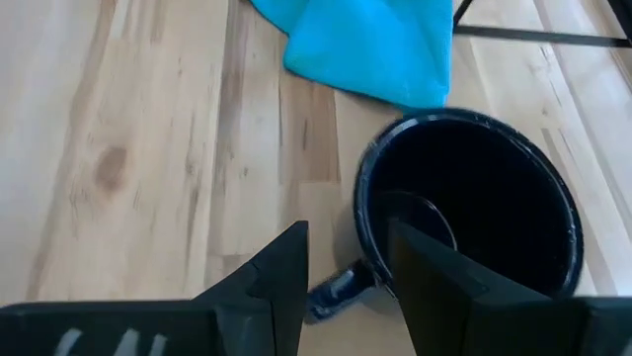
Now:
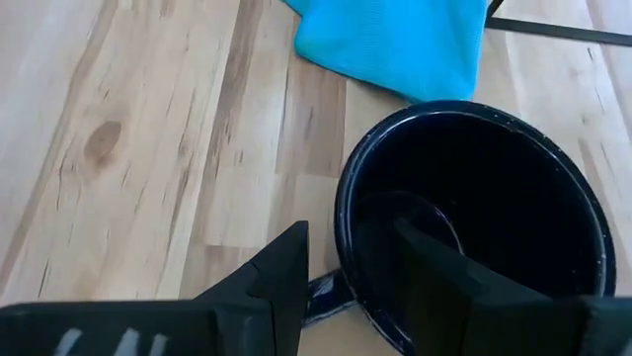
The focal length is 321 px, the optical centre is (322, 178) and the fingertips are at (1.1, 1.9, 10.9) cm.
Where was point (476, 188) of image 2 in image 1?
[465, 182]
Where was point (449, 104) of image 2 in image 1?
[438, 111]
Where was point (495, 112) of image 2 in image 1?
[476, 114]
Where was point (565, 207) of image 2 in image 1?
[540, 192]
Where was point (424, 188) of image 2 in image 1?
[418, 185]
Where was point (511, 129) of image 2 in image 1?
[491, 128]
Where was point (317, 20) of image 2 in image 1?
[304, 36]
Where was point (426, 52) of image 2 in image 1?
[403, 61]
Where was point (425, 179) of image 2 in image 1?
[419, 177]
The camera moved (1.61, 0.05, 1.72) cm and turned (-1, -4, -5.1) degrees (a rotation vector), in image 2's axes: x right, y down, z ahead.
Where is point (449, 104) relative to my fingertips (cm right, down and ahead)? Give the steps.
In image 1: (438, 111)
Lens distortion: small
Corrected for the turn = (438, 111) rotated by (1, 4, 5.1) degrees = (470, 115)
Disparity in x = 470 - 449 = 21 px
Pixels from centre = 470 - 322 = 148 px
Depth = (focal length * move right - pixels from centre * move ahead) / disparity = (321 * 1.61 - 148 * 1.72) / 21 = (516.81 - 254.56) / 21 = 262.25 / 21 = 12.5 cm
Right of the camera = (x - centre x) * depth / focal length = (449 - 322) * 12.5 / 321 = 4.9 cm
Down from the camera = (y - centre y) * depth / focal length = (104 - 178) * 12.5 / 321 = -2.9 cm
From the fingertips = (right, down, depth) - fingertips = (4.9, -2.9, 12.5) - (1.1, 1.9, 10.9) = (3.8, -4.8, 1.6) cm
If I closed now, would that point be between the fingertips? no
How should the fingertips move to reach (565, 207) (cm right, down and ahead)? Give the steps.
In image 1: (540, 192)
Lens distortion: small
Corrected for the turn = (540, 192) rotated by (1, 4, 5.1) degrees = (572, 208)
Disparity in x = 572 - 565 = 7 px, too small to triangulate
Depth: about 12.7 cm
Right of the camera: about 9.8 cm
Down from the camera: about 1.1 cm
From the fingertips = (right, down, depth) - fingertips = (9.8, 1.1, 12.7) - (1.1, 1.9, 10.9) = (8.7, -0.8, 1.8) cm
If I closed now, would that point be between the fingertips? no
